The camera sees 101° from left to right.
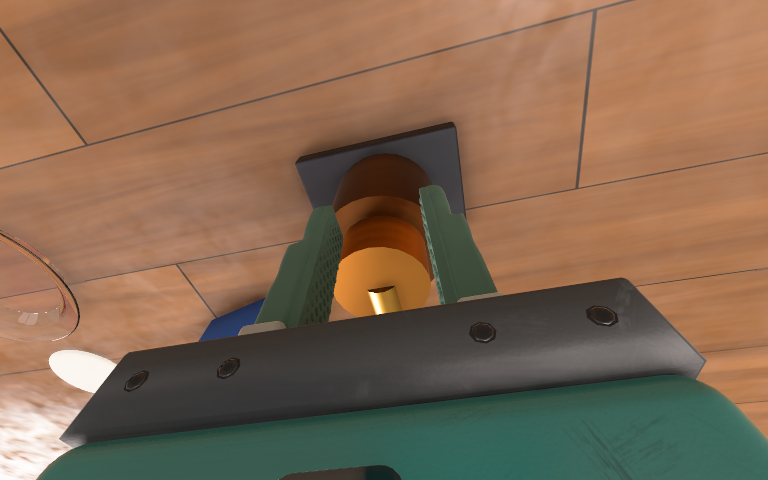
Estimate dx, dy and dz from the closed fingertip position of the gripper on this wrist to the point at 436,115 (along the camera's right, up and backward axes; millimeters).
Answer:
(40, 77, -76)

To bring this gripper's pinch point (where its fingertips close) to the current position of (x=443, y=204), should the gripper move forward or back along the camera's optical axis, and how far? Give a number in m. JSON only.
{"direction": "back", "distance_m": 0.025}

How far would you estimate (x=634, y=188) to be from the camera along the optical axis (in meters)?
0.253

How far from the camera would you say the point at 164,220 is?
285 mm

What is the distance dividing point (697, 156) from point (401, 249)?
0.823ft

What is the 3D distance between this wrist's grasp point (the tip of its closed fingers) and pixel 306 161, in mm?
109

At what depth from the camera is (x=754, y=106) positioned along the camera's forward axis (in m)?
0.218

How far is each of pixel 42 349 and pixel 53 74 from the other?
36.5 cm

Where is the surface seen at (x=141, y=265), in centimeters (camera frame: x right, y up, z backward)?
(-24.1, -2.5, -31.5)

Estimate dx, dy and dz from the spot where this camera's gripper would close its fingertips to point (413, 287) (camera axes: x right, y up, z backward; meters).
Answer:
(0.018, -0.037, -0.013)

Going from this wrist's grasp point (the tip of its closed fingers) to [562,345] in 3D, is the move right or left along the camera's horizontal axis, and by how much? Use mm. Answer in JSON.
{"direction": "right", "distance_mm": 32}

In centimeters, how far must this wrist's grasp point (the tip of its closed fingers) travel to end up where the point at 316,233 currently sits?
3.6

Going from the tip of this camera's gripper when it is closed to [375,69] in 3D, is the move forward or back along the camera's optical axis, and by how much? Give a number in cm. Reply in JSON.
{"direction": "forward", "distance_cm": 6.1}

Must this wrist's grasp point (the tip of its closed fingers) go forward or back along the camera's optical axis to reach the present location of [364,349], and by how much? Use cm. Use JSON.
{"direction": "back", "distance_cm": 9.2}

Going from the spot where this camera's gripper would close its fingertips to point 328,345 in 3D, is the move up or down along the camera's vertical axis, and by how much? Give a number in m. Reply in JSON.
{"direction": "down", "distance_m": 0.033}

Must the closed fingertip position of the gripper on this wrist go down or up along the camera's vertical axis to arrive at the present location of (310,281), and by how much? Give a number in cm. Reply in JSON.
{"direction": "down", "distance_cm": 2.6}

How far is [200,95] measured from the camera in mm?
225

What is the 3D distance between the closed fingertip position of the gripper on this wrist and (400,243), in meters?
0.018

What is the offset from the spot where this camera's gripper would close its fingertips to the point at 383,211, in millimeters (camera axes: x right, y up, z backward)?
(2, 4, -24)

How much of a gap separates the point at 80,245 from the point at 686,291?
0.588 m
